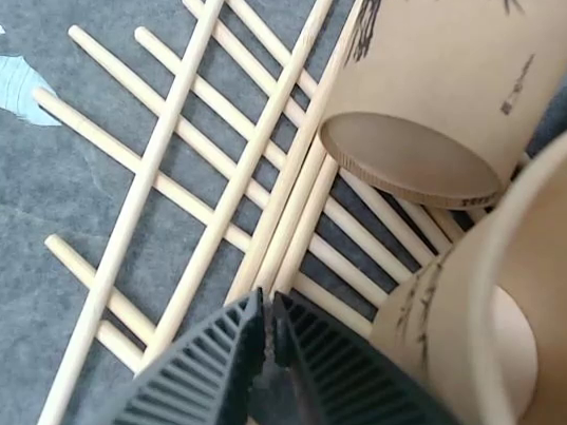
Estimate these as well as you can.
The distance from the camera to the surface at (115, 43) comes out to 17.0 cm.
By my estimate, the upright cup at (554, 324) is 13.8 cm from the camera.
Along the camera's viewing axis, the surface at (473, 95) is 10.4 cm out.
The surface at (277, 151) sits 16.1 cm from the camera.
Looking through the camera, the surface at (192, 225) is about 15.5 cm away.
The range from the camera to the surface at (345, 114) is 11.8 cm.
